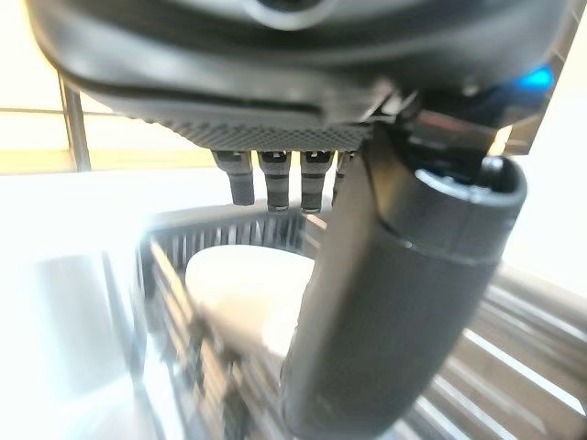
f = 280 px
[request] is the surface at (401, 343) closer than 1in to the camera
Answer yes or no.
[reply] No
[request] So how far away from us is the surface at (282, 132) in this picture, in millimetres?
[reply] 66
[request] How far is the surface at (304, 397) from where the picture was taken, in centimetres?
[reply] 8.1
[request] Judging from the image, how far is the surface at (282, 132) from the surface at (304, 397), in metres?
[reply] 0.074
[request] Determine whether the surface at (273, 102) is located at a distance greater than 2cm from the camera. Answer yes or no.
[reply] Yes
